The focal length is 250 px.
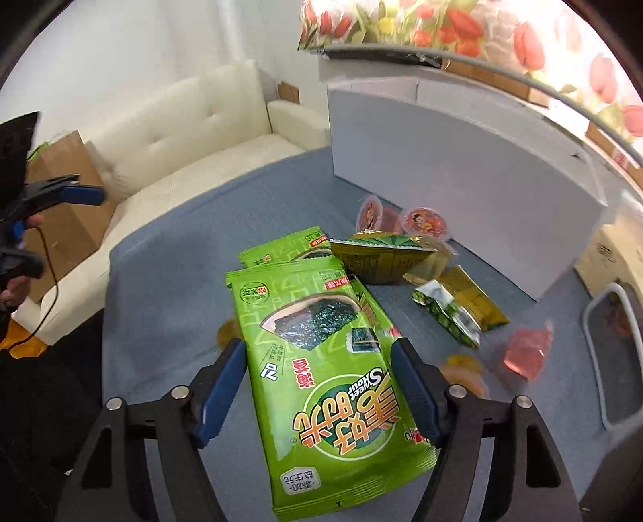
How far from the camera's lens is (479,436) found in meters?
0.047

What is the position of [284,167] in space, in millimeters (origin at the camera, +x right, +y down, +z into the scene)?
(-45, -154, 322)

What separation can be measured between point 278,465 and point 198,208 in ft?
0.976

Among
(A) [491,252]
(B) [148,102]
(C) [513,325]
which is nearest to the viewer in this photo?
(C) [513,325]

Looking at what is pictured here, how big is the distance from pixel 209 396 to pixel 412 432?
0.279 feet

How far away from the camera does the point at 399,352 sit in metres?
0.098

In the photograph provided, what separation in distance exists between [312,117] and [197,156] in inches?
24.12

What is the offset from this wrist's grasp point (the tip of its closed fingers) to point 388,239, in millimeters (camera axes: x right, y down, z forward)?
(48, -62, 33)

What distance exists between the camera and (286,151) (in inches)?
36.65

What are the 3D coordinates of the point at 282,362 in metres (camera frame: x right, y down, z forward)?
(-0.016, 0.039, 0.109)

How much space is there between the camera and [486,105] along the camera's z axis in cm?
22.2

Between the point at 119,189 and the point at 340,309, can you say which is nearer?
the point at 340,309

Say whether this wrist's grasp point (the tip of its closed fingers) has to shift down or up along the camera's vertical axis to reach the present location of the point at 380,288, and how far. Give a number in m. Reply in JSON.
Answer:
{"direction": "up", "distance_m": 0.028}

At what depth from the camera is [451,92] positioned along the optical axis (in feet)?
0.824

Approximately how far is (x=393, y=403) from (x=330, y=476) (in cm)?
4.3

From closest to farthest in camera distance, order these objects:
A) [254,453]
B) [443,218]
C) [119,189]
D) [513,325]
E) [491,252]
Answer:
[254,453] → [513,325] → [491,252] → [443,218] → [119,189]

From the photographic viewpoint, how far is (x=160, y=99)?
0.728 meters

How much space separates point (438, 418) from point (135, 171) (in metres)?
1.346

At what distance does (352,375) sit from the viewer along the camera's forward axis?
105 millimetres

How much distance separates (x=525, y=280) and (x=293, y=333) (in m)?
0.202

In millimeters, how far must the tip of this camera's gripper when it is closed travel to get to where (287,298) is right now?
30

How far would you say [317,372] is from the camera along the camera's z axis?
10.6 centimetres

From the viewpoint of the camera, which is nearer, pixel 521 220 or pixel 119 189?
pixel 521 220

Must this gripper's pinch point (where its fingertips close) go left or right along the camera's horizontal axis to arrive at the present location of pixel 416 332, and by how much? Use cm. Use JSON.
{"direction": "right", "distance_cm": 6.9}

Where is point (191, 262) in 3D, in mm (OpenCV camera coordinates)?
(-126, -15, 225)

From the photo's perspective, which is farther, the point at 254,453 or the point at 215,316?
the point at 215,316

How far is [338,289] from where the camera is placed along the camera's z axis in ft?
0.448
